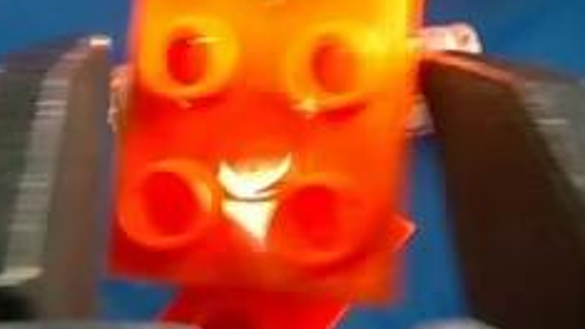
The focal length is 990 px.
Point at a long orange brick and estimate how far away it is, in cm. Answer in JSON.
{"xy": [270, 16], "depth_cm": 11.1}
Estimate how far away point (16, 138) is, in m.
0.083
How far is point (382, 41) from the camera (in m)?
0.107
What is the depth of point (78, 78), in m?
0.098
